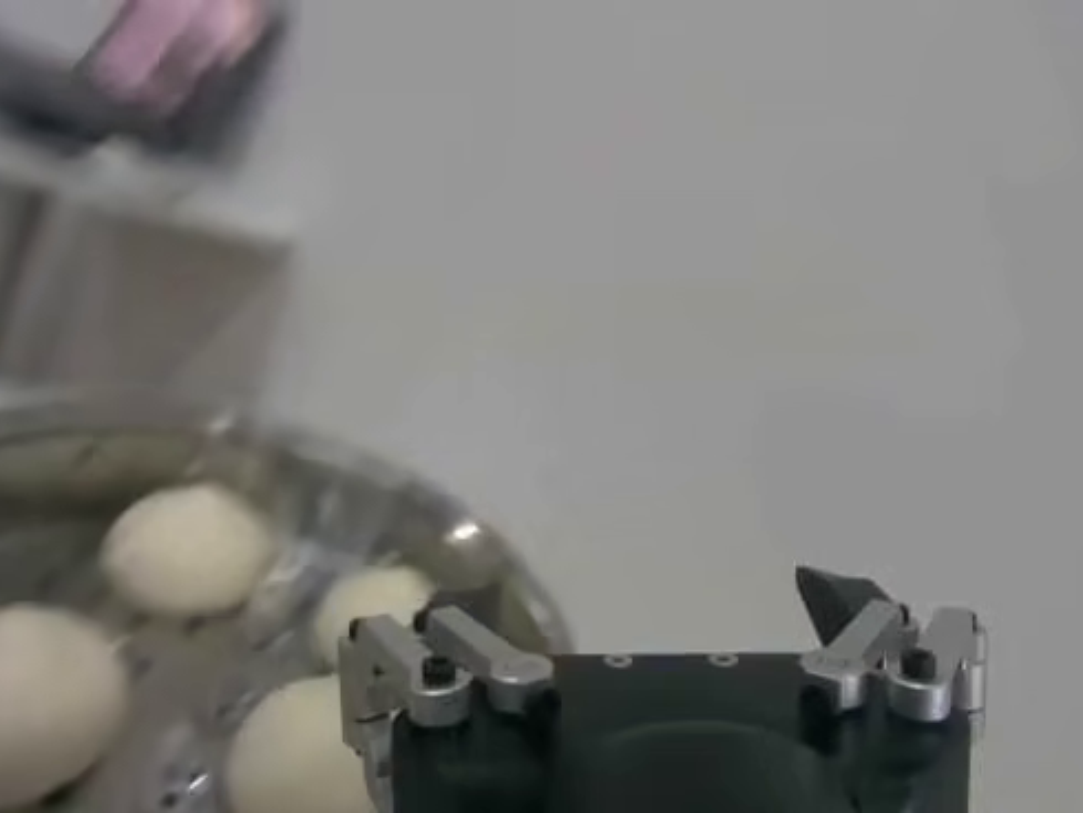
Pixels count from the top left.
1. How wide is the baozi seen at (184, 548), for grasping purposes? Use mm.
About 74 millimeters.
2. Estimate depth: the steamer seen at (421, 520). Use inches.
About 17.5 inches.
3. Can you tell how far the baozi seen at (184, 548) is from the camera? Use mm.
About 369 millimeters.
